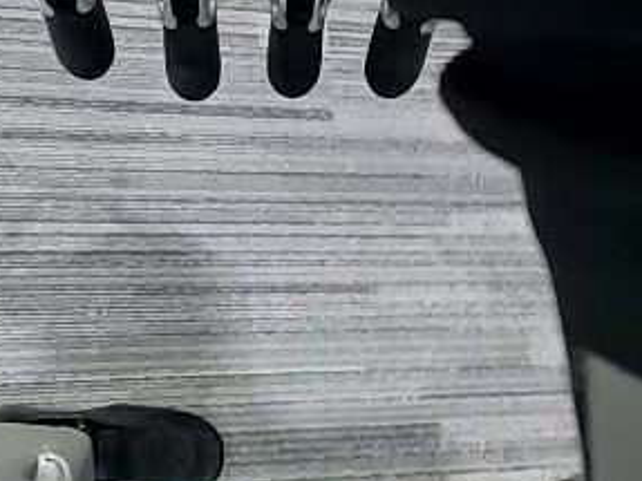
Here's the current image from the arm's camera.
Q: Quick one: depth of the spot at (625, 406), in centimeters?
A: That's 7.3 centimeters.
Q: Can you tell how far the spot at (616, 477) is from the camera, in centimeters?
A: 7.8 centimeters from the camera.
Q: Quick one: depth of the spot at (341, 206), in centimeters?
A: Looks like 60.0 centimeters.
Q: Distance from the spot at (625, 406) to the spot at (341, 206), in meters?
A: Around 0.529 meters, point to point.
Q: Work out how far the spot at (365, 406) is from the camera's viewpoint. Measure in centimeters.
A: Approximately 57.0 centimeters.
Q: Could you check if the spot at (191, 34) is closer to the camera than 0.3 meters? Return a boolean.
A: true
